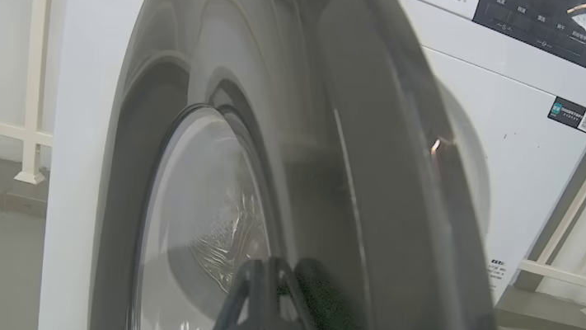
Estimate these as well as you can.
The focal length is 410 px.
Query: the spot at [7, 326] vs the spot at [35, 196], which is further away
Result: spot at [35, 196]
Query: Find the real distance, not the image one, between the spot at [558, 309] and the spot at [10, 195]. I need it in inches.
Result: 77.3
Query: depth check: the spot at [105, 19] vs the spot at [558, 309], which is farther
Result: spot at [558, 309]
